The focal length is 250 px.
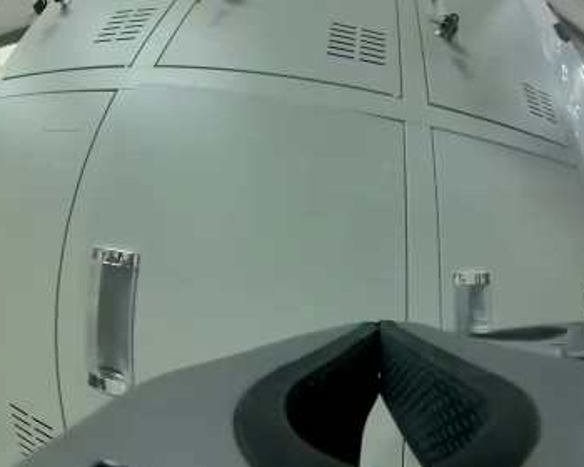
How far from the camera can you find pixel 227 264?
0.189 m

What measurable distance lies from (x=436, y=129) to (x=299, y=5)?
0.739 feet

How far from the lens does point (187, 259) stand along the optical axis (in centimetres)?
19.0

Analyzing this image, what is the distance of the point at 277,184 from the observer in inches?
7.85

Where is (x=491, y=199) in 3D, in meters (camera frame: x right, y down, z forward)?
(0.193, -0.031, 0.193)

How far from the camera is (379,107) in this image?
21.2 centimetres

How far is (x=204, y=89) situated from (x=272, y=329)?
211 millimetres

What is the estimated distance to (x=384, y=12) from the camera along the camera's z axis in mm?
239

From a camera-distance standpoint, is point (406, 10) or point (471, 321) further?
point (406, 10)

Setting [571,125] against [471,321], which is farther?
[571,125]

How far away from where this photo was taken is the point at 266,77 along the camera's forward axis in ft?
0.719

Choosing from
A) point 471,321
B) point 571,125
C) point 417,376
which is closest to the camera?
point 417,376

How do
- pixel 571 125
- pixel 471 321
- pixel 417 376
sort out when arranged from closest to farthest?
1. pixel 417 376
2. pixel 471 321
3. pixel 571 125

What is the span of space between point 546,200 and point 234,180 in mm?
333

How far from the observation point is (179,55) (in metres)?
0.227

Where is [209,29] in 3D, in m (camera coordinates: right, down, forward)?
(-0.106, -0.214, 0.233)

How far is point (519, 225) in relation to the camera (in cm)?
18.7

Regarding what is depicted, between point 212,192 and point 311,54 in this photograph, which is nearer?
point 212,192

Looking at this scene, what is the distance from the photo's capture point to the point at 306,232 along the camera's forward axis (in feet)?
0.630

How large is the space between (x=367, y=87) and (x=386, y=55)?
0.059 meters

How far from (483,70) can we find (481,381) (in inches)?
14.33

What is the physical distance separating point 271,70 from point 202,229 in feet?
0.519

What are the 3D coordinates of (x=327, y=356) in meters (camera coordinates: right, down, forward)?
(0.010, 0.043, 0.085)
